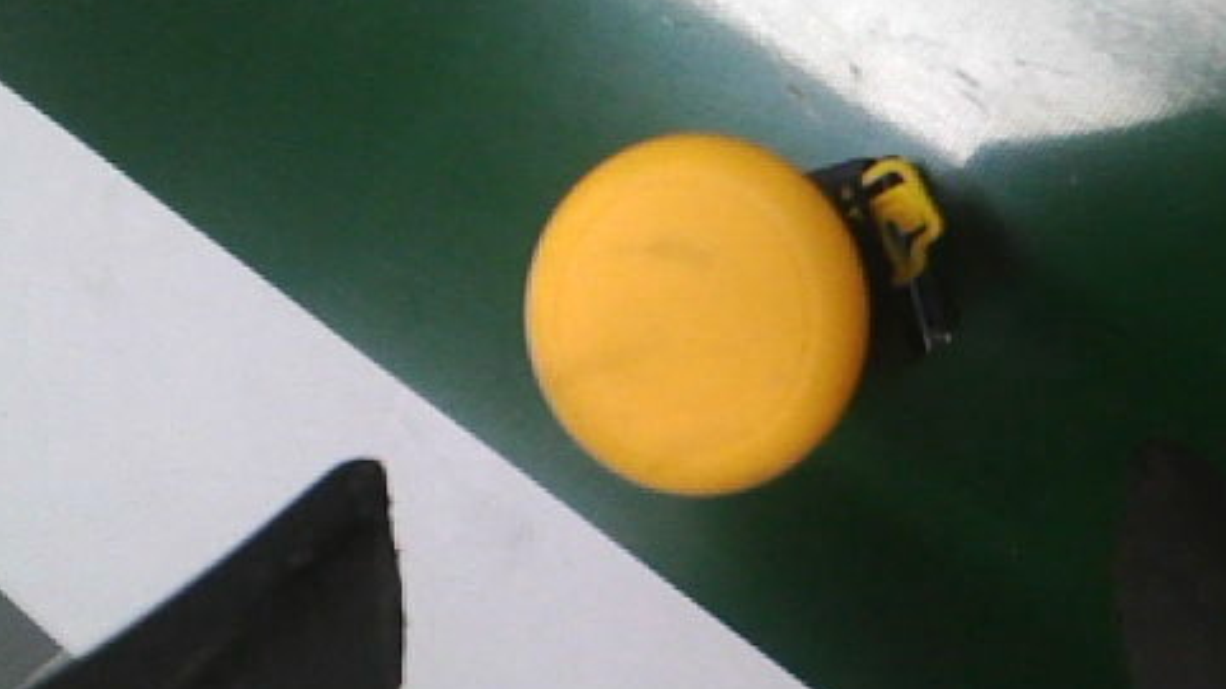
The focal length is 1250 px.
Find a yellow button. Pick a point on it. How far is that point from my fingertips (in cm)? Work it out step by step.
Where the fingertips would meet: at (785, 550), depth ≈ 11.7 cm
Yellow button: at (695, 311), depth ≈ 13.5 cm
Forward = object depth - fingertip depth = 13.5 - 11.7 = 1.8 cm
Right of the fingertips ≈ -0.9 cm
Down from the fingertips ≈ -2.1 cm
Distance = √(forward² + right² + down²) = √(1.8² + (-0.9)² + (-2.1)²) = 2.9 cm
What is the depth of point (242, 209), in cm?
22.9
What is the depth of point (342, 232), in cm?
22.4
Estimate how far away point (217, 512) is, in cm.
31.0
